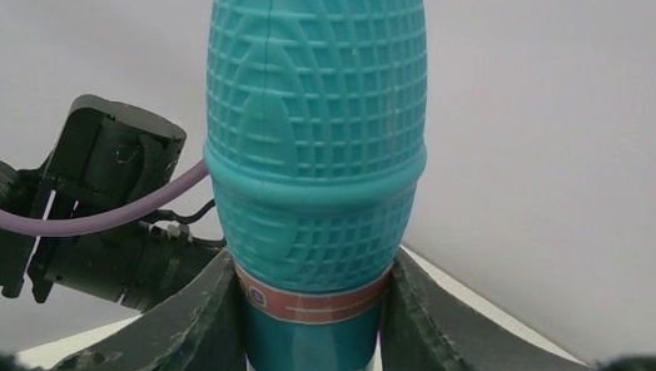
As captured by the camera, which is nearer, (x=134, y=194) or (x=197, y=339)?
(x=197, y=339)

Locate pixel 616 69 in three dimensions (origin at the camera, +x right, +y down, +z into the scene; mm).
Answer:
(288, -115, 541)

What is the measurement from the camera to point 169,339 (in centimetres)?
8.2

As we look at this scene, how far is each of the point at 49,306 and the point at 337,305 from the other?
67.1 cm

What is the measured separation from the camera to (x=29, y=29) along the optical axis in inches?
23.61

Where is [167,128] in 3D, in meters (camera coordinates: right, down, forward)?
(-0.095, -0.033, 0.316)

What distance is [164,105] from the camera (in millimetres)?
708

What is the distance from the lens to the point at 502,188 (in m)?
0.699

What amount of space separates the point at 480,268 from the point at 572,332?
0.503 feet

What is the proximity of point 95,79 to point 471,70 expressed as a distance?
47.3 cm

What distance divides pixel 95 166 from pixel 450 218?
0.588 metres

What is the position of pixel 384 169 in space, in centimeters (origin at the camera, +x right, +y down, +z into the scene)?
(1.0, -0.3, 9.7)

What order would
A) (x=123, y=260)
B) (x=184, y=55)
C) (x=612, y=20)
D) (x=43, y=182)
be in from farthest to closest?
(x=184, y=55)
(x=612, y=20)
(x=123, y=260)
(x=43, y=182)

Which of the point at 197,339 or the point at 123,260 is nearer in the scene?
the point at 197,339

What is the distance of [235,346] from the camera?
0.366ft

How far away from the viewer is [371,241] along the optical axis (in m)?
0.105

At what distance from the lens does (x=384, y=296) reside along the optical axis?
12.3 cm

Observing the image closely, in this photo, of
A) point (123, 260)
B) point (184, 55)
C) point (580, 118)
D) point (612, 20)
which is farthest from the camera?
point (184, 55)

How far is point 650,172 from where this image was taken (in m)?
0.533

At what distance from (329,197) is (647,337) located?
0.600 m

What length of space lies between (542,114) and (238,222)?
1.938 feet

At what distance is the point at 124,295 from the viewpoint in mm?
330

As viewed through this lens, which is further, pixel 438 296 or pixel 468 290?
pixel 468 290
